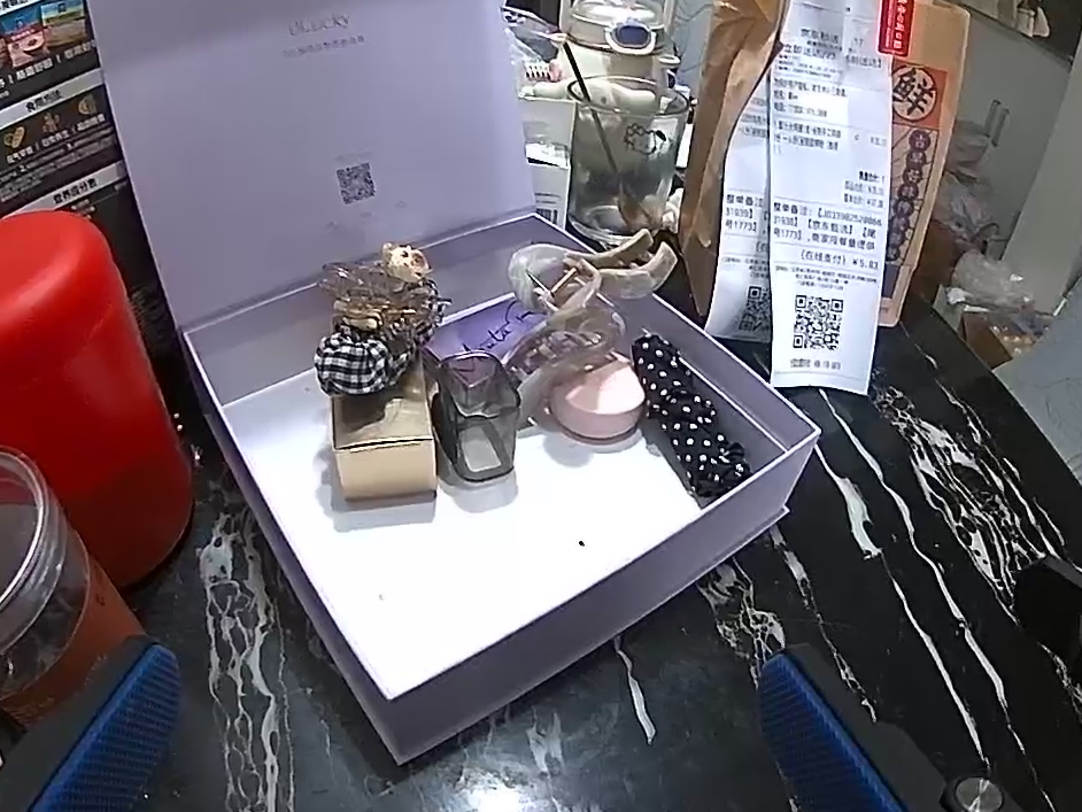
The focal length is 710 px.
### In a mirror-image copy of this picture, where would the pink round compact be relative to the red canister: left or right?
Left

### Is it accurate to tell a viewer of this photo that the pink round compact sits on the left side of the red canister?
No

